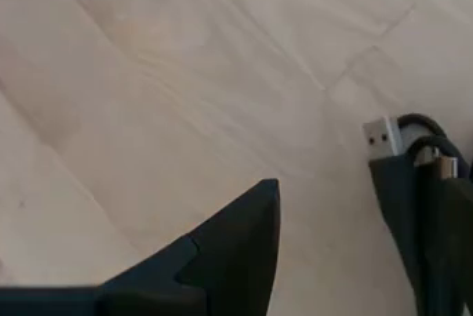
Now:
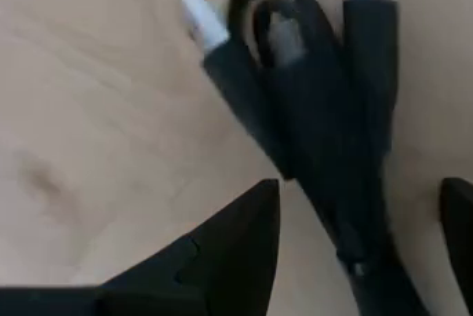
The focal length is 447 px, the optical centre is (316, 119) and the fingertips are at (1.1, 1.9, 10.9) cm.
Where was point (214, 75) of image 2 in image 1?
[374, 174]
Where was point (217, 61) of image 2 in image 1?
[382, 165]
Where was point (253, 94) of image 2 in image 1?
[407, 202]
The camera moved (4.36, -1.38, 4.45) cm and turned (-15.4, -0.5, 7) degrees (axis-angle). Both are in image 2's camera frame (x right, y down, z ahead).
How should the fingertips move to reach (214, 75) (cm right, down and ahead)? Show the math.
Match in image 1: (374, 174)
Lens distortion: small
With the camera's turn undone = (374, 174) rotated by (15.4, 0.5, -7) degrees = (377, 46)
Disparity in x = 377 - 214 = 163 px
Pixels from centre = 377 - 316 = 61 px
Depth = (focal length · move right - pixels from centre · move ahead) / disparity = (447 · 4.36 - 61 · 4.45) / 163 = (1948.92 - 271.45) / 163 = 1677.47 / 163 = 10.3 cm
Right of the camera = (x - centre x) · depth / focal length = (214 - 316) · 10.3 / 447 = -2.4 cm
Down from the camera = (y - centre y) · depth / focal length = (75 - 119) · 10.3 / 447 = -1.0 cm
Offset = (right, down, depth) - fingertips = (-2.4, -1.0, 10.3) - (1.1, 1.9, 10.9) = (-3.5, -2.9, -0.6) cm
Between the fingers? no
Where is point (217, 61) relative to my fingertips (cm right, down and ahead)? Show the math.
Match in image 1: (382, 165)
Lens distortion: small
With the camera's turn undone = (382, 165) rotated by (15.4, 0.5, -7) degrees = (385, 35)
Disparity in x = 385 - 217 = 168 px
Pixels from centre = 385 - 316 = 69 px
Depth = (focal length · move right - pixels from centre · move ahead) / disparity = (447 · 4.36 - 69 · 4.45) / 168 = (1948.92 - 307.05) / 168 = 1641.87 / 168 = 9.8 cm
Right of the camera = (x - centre x) · depth / focal length = (217 - 316) · 9.8 / 447 = -2.2 cm
Down from the camera = (y - centre y) · depth / focal length = (61 - 119) · 9.8 / 447 = -1.3 cm
Offset = (right, down, depth) - fingertips = (-2.2, -1.3, 9.8) - (1.1, 1.9, 10.9) = (-3.3, -3.2, -1.1) cm
Between the fingers? no
